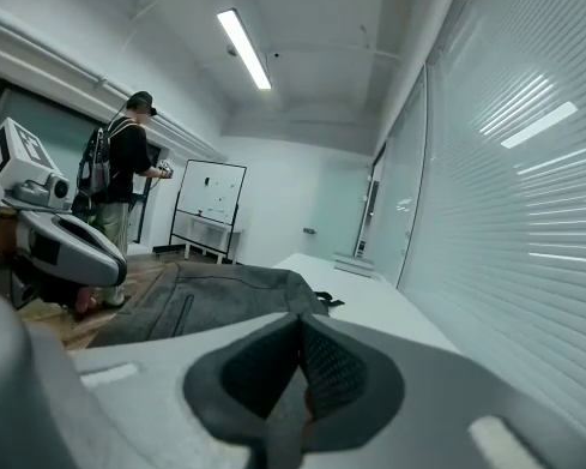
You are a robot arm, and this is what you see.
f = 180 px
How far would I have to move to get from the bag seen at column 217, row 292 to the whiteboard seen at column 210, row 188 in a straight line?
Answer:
2.83 m
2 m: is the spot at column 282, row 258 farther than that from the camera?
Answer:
Yes
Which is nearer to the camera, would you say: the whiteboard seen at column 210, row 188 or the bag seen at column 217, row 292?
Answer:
The bag
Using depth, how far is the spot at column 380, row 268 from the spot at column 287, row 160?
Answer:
2.62 m
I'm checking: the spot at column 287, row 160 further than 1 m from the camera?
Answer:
Yes
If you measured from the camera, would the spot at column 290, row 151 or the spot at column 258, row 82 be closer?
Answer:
The spot at column 258, row 82
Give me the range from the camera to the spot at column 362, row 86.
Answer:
2.22 m
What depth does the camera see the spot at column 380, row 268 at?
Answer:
1.24 m
